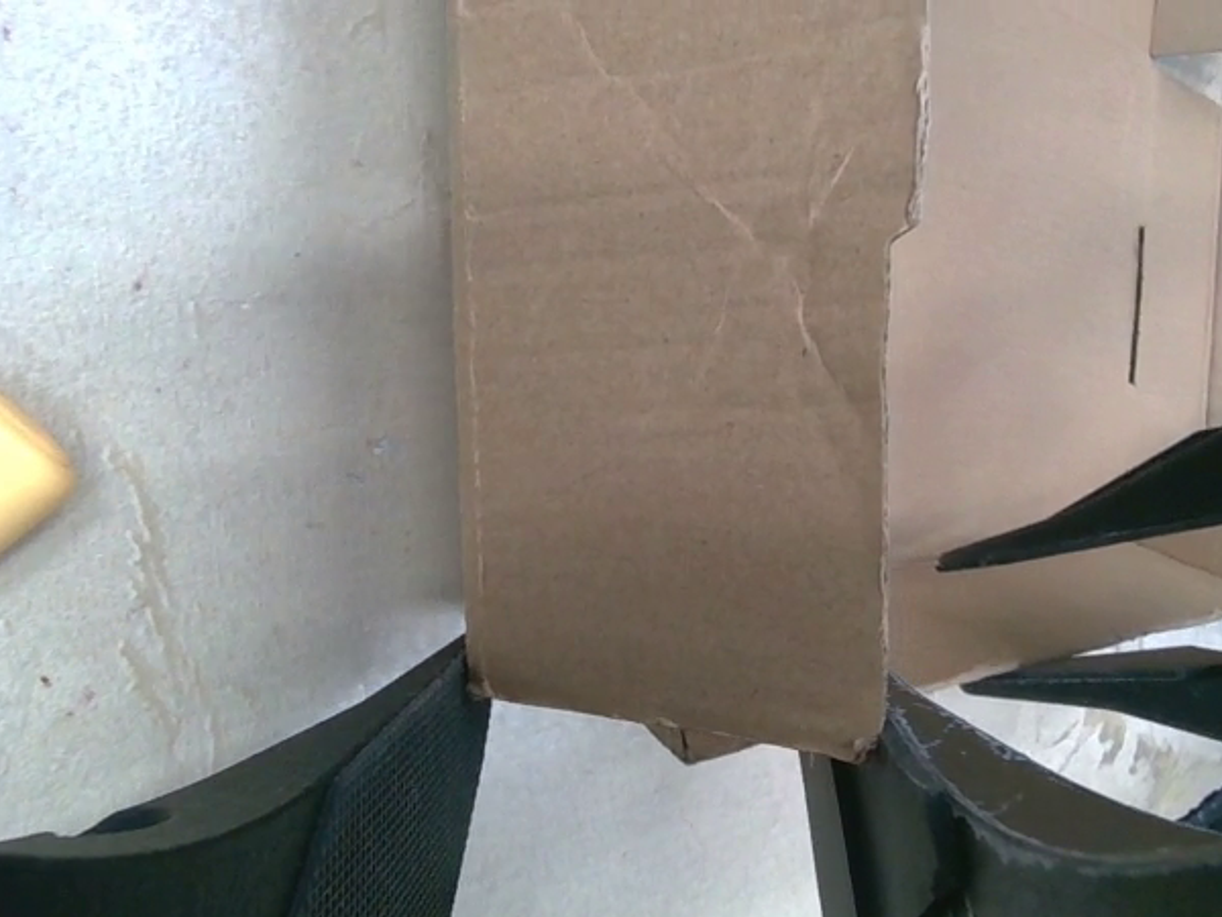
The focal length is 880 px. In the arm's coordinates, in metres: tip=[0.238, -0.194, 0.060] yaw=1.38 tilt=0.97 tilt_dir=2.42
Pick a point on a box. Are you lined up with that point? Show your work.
Box: at (793, 392)
Going straight down, the gripper lands at: (521, 599)
Error right in the picture ~ -0.011 m (as if seen from straight overhead; perspective puts the point's pixel right of the landing spot)
Error up in the picture ~ 0.039 m
Picture right, in the arm's axes = (cos(yaw), sin(yaw)) = (cos(1.38), sin(1.38)) = (0.190, 0.982)
Picture up, in the arm's axes = (-sin(yaw), cos(yaw)) = (-0.982, 0.190)
Move = error right * picture right + error up * picture up = -0.011 * (0.190, 0.982) + 0.039 * (-0.982, 0.190) = (-0.040, -0.003) m
New position = tip + move = (0.238, -0.194) + (-0.040, -0.003) = (0.198, -0.197) m
Distance to move = sqrt((-0.040)**2 + (-0.003)**2) = 0.040 m
Lined up (within 0.02 m)? 0.040 >= 0.02, so no
